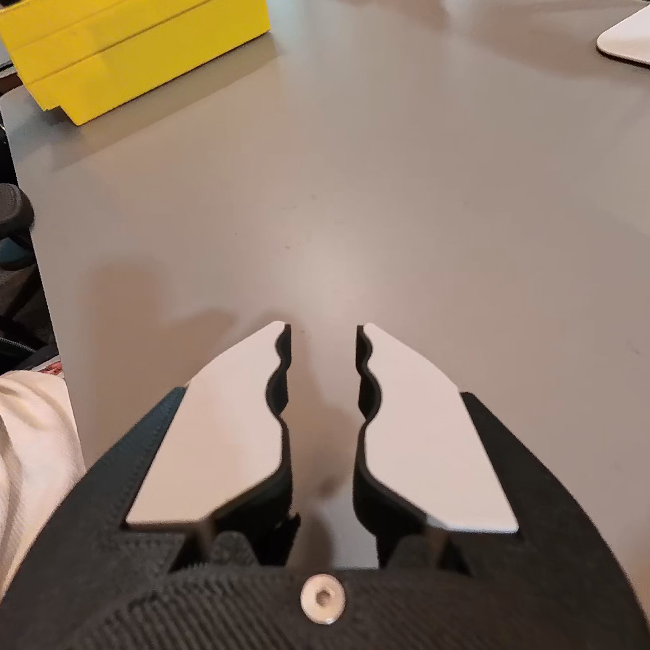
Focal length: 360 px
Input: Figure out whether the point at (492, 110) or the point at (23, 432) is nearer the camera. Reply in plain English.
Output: Closer: the point at (23, 432)
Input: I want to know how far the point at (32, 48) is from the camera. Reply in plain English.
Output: It's about 36.3 centimeters away.
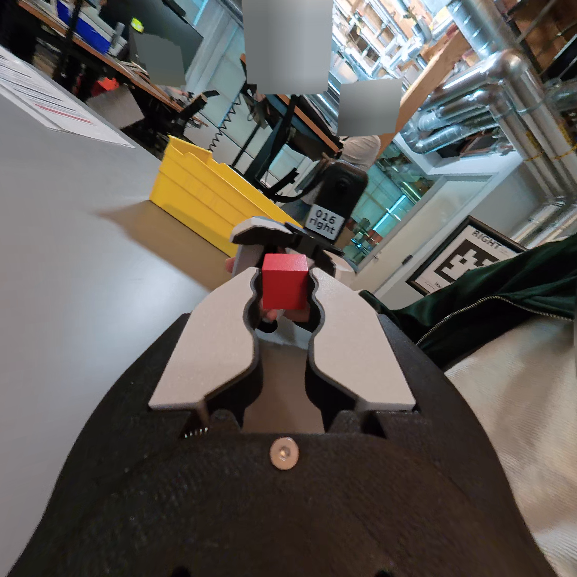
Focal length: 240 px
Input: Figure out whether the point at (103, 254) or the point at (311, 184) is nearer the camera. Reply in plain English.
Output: Closer: the point at (103, 254)
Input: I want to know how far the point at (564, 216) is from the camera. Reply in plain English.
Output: It's about 227.4 centimeters away.
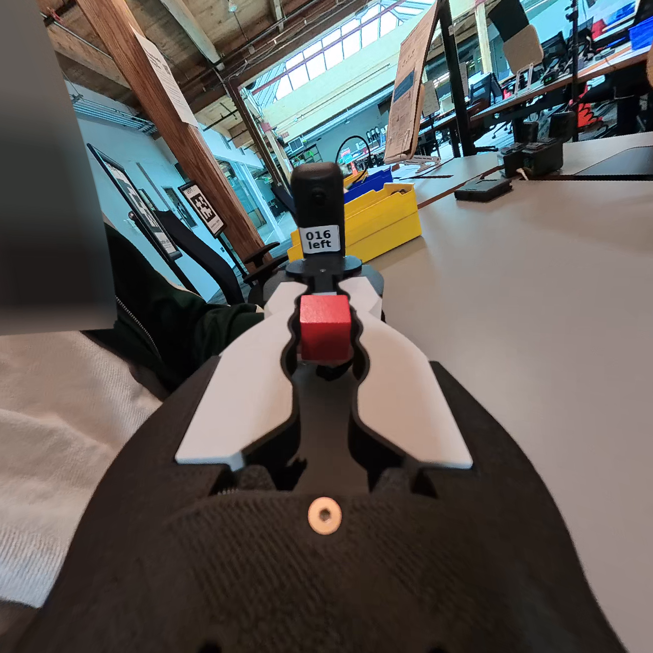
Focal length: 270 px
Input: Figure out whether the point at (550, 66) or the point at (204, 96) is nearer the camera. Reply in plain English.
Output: Closer: the point at (550, 66)
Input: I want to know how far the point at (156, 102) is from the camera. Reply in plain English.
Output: It's about 151.2 centimeters away.
